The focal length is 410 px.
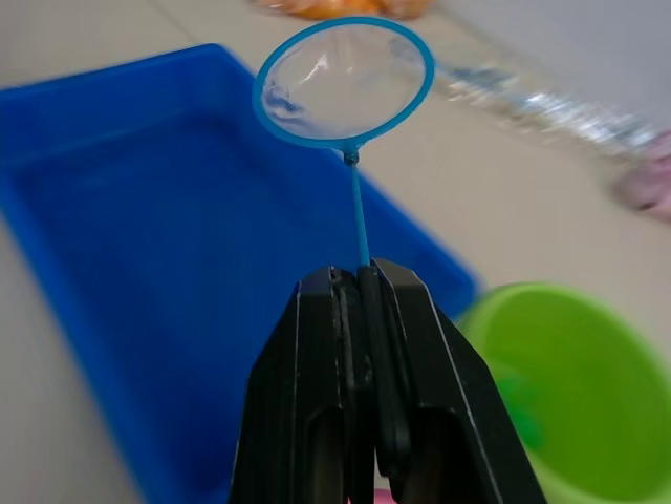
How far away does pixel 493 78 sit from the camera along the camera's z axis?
0.527 metres

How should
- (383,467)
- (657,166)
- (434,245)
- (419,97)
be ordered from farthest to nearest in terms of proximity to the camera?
(657,166) → (434,245) → (419,97) → (383,467)

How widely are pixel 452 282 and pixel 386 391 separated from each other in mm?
185

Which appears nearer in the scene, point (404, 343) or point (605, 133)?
point (404, 343)

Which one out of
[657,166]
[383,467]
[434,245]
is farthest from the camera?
[657,166]

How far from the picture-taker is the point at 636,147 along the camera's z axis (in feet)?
1.604

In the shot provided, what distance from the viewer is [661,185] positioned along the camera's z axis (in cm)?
43.0

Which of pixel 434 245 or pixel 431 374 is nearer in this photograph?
pixel 431 374

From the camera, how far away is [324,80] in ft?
0.588

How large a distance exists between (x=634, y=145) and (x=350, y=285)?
565mm

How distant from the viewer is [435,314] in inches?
2.65

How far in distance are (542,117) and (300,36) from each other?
0.432 meters

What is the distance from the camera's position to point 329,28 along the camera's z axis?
177mm

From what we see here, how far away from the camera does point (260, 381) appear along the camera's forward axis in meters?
0.060

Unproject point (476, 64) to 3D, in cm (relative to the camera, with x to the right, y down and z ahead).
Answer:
(18.9, -24.7, 54.5)

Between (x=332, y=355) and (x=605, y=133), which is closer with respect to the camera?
(x=332, y=355)

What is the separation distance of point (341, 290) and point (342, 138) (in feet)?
0.352

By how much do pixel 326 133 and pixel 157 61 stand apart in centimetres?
21.7

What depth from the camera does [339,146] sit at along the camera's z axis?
0.169 metres

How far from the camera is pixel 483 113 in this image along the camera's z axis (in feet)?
1.604

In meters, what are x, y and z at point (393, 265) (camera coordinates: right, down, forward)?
(0.012, 0.003, 0.083)

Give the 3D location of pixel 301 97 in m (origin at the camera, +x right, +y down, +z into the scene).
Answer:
(-0.015, -0.065, 0.177)

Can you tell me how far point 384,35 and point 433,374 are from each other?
0.524 ft
